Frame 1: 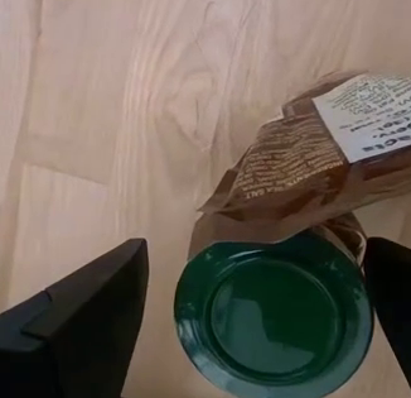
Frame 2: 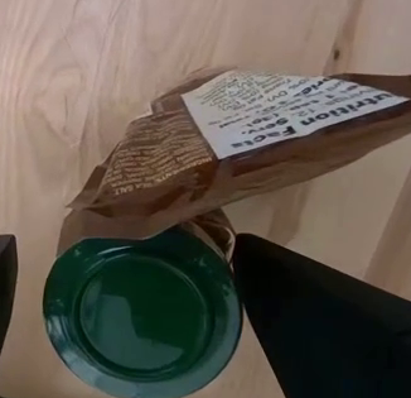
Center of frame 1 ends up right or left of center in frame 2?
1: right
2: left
2: left
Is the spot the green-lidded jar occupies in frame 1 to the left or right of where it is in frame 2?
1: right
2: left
1: right
